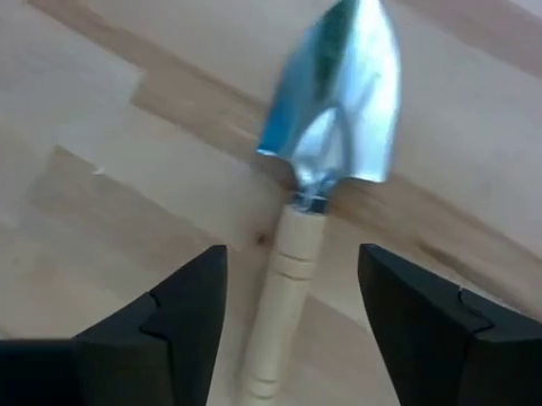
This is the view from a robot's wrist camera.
- How far left/right, up/down and in/out from the fingertips is the trowel located at column 326, row 125 (centimetres)? Answer in JSON. Use signs: + is right and down and forward.
- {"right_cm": 1, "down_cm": -3, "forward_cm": 4}
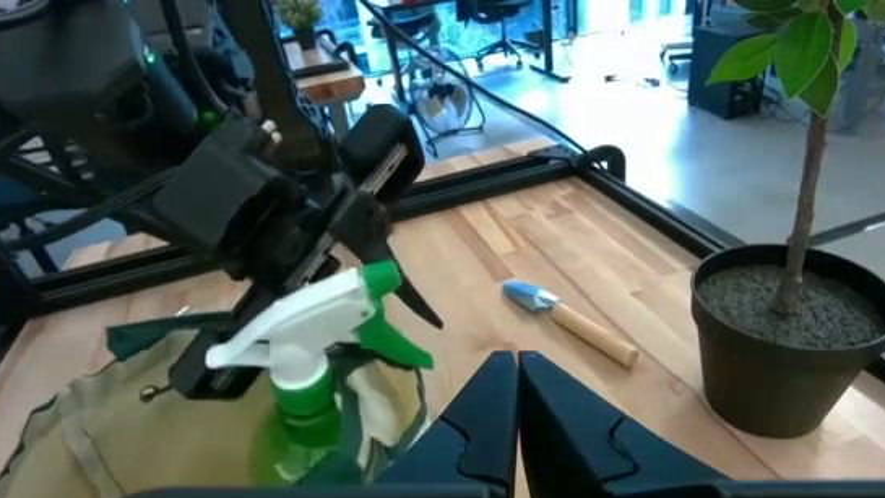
- How far left/right, up/down and in/out from the fingertips is the green spray bottle located at column 309, row 382 (centimetres)? Answer in JSON. Count right and down and forward as positive.
- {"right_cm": -9, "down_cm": 8, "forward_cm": 14}
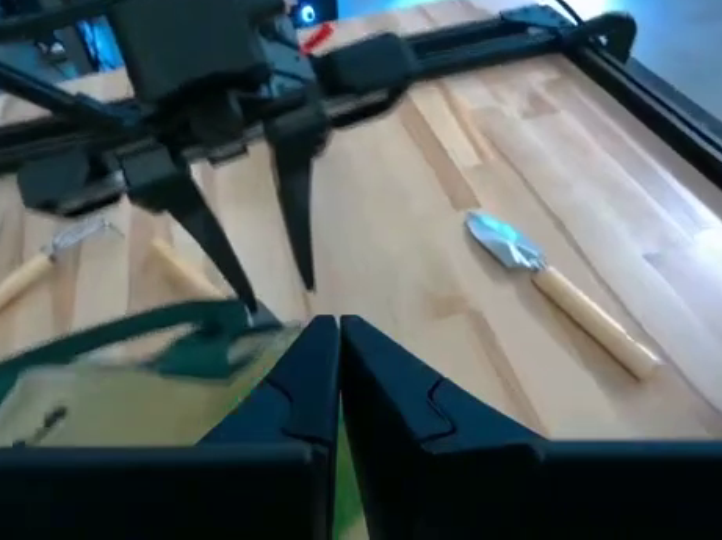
- How far left/right, up/down and in/out from the fingertips is the blurred bag located at column 97, row 385 (centimetres)? Answer in JSON. Count right and down and forward as positive.
- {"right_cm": -9, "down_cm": 7, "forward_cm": 8}
